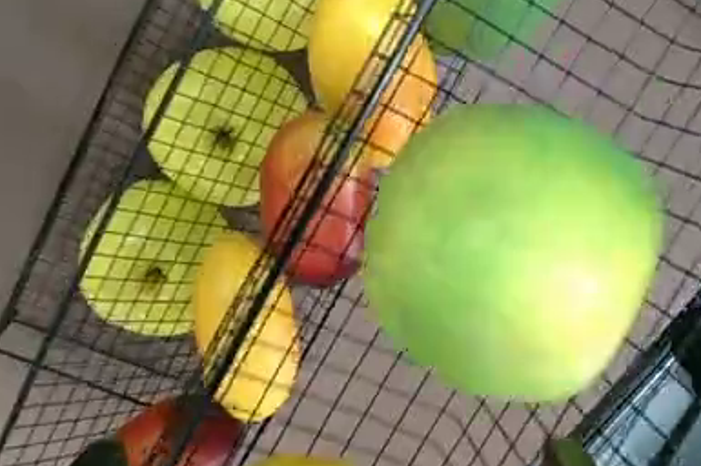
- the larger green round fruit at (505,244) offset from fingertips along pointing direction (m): 0.05
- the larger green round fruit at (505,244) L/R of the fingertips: right
